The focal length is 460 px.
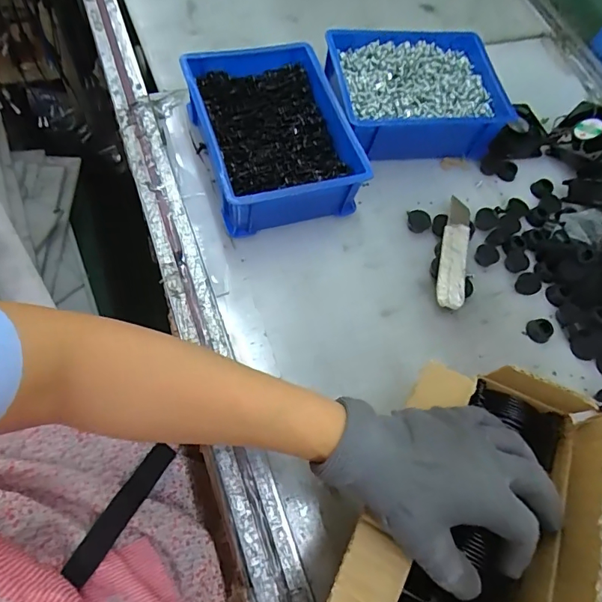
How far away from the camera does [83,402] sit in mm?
283

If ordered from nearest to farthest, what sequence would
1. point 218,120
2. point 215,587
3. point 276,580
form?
point 276,580 → point 215,587 → point 218,120

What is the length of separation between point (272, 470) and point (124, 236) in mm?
1213

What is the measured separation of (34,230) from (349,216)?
0.800 metres

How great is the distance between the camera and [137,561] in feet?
1.317

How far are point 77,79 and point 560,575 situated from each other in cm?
121.3

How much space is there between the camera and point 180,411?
0.948 feet

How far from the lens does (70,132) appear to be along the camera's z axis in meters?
1.185

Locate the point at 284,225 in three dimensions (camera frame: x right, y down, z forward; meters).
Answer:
(-0.017, -0.079, 0.473)

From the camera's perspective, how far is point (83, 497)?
0.408 m

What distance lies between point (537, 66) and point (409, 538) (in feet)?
2.159

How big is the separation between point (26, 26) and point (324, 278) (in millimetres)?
899

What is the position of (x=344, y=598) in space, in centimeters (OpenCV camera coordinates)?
(2.7, 18.1, 27.6)

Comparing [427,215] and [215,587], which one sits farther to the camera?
[427,215]

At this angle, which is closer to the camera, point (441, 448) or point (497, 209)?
point (441, 448)

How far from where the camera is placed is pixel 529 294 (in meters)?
0.480

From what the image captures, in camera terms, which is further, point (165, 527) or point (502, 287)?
point (502, 287)

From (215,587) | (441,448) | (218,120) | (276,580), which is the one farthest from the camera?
(218,120)

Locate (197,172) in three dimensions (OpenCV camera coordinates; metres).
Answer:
(-0.110, -0.137, 0.484)

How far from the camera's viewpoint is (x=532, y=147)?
0.555 metres

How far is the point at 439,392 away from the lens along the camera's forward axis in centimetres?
34.5

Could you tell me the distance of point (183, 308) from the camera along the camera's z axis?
420 mm

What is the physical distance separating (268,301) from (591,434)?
27.9cm
